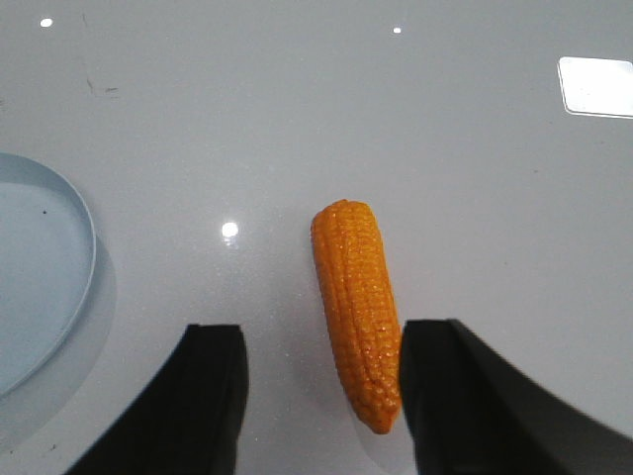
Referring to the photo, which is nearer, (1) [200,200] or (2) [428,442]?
(2) [428,442]

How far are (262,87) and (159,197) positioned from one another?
13.4 cm

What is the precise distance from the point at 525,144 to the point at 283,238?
0.669ft

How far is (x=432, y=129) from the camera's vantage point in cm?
39.2

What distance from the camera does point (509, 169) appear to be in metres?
0.370

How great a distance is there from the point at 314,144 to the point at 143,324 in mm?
183

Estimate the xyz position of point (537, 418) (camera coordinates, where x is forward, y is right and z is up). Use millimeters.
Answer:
(75, 34, -29)

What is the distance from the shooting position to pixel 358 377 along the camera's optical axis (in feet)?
0.849

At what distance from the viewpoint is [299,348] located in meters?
0.302

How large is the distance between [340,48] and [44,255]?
29.7 cm

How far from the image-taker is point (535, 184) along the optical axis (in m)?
0.362

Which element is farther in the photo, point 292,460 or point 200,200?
point 200,200

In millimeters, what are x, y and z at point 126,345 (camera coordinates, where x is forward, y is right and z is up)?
(305, -116, -75)

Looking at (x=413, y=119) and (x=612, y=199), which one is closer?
(x=612, y=199)

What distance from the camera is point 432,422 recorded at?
8.4cm

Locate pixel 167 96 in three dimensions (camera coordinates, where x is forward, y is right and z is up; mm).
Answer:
(418, -124, 110)

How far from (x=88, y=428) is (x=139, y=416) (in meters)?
0.239

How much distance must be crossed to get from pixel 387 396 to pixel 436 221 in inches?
5.50

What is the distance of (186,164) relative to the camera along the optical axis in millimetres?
379

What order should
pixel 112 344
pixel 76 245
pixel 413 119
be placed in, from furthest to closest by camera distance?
1. pixel 413 119
2. pixel 76 245
3. pixel 112 344

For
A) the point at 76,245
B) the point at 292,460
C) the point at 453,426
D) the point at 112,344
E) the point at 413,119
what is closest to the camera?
the point at 453,426

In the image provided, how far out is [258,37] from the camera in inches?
17.92

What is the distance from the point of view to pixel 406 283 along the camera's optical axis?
0.323 metres
